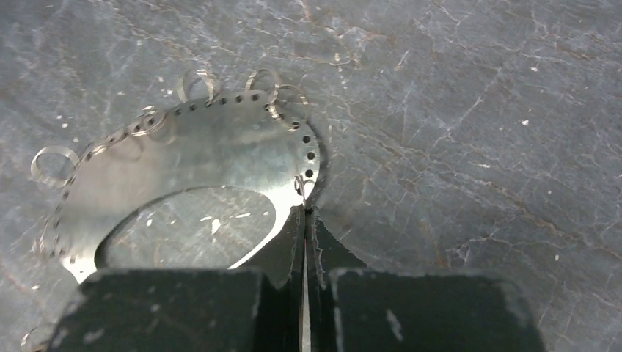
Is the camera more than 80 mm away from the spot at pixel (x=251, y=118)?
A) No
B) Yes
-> B)
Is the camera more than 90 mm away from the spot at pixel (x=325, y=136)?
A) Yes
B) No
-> A)
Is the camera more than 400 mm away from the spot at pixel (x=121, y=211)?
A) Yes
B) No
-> B)
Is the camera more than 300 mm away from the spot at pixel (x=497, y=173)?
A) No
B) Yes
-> A)
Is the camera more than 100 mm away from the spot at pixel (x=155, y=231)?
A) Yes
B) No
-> A)
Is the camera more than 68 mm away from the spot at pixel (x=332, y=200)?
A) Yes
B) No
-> A)
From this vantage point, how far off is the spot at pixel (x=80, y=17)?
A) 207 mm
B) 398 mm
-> A)
